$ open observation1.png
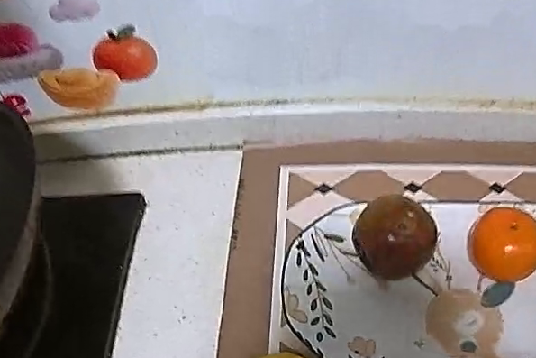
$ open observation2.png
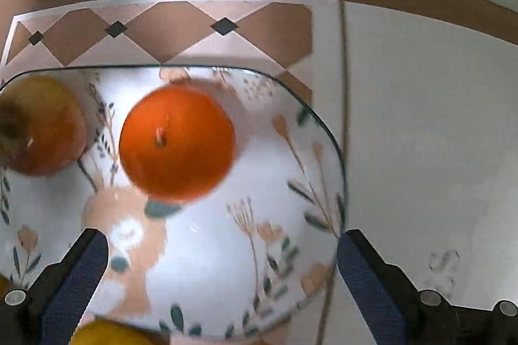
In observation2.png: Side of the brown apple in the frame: left.
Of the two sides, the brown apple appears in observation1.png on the right.
